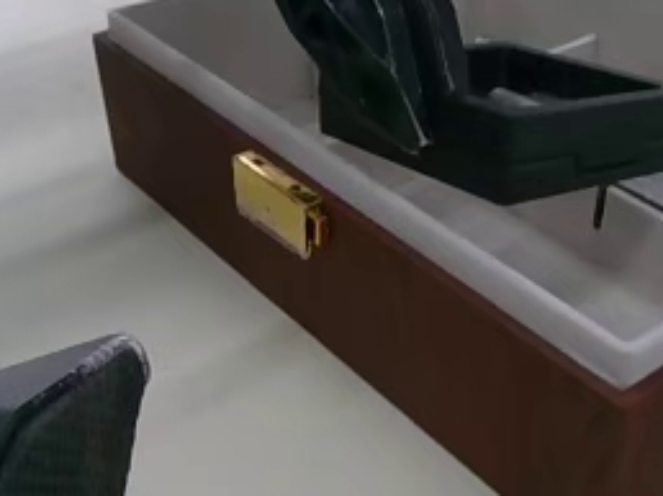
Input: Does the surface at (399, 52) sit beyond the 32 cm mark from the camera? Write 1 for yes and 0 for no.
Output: 0
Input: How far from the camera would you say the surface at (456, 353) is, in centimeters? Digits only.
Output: 22.4
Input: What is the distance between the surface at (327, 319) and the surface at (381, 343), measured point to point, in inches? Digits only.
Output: 1.0
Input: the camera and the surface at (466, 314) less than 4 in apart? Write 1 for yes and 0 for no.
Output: 0
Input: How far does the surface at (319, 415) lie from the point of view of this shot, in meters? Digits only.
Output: 0.258
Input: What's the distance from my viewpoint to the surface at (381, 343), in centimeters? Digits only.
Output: 24.9
